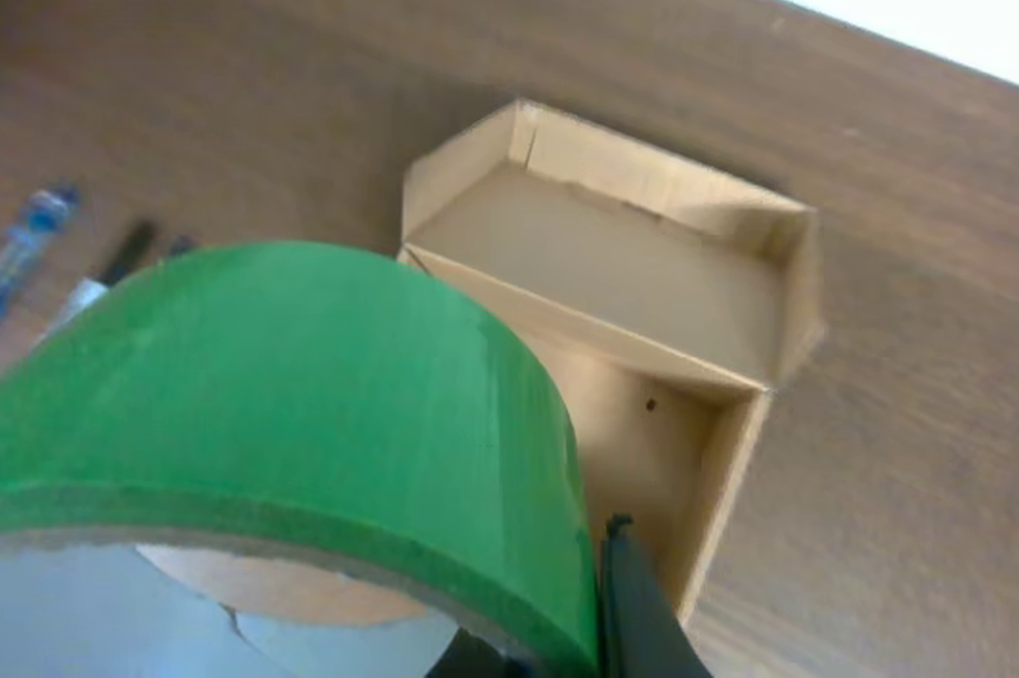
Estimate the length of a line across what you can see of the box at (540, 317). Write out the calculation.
True size ~ 19.4 cm
Endpoints: (403, 252), (762, 422)
Apparent size = sqrt((762 - 403)**2 + (422 - 252)**2) = 397 px
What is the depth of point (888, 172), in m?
0.411
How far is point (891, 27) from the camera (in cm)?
42.4
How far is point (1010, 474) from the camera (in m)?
0.372
